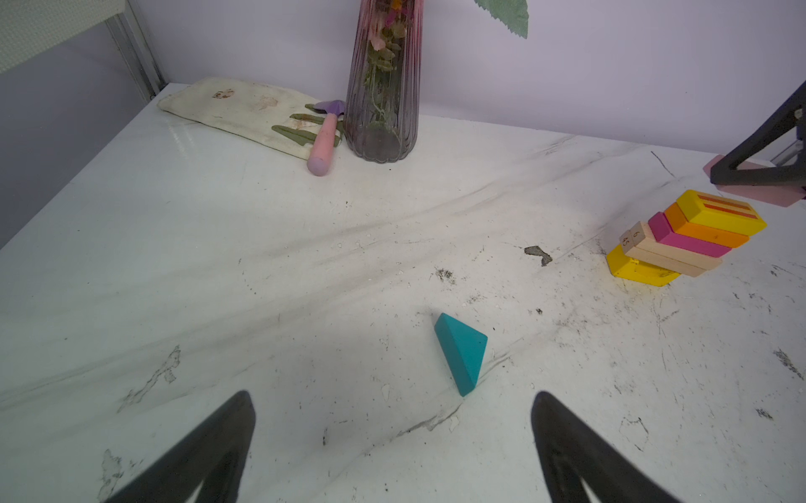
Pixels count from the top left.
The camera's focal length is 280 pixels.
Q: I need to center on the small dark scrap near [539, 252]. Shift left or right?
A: Confirmed: right.
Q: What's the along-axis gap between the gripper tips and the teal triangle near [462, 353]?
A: About 3.9in.
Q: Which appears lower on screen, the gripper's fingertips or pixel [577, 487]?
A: In the image, pixel [577, 487] appears lower than the gripper's fingertips.
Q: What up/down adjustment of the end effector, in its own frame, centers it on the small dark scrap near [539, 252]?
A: The gripper should go 2.6in down.
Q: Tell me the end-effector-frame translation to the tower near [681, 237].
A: The gripper should go 10.8in right, 1.0in down and 7.1in forward.
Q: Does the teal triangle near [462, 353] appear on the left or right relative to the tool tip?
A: Pretty sure it's right.
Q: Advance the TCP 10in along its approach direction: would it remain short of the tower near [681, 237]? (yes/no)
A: No
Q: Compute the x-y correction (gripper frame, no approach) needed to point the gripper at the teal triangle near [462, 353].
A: Move 2.1in right and 3.1in down.
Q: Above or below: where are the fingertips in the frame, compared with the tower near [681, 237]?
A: In the frame, the fingertips are below the tower near [681, 237].
